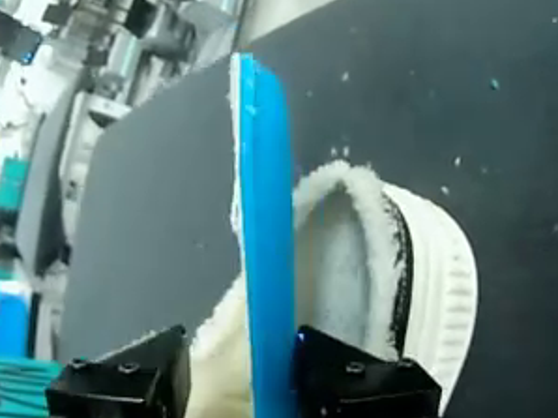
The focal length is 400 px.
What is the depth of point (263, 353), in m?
0.10
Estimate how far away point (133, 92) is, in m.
3.03
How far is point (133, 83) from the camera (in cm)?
305.3
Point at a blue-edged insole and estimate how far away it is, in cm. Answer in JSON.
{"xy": [266, 238], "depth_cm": 10.0}
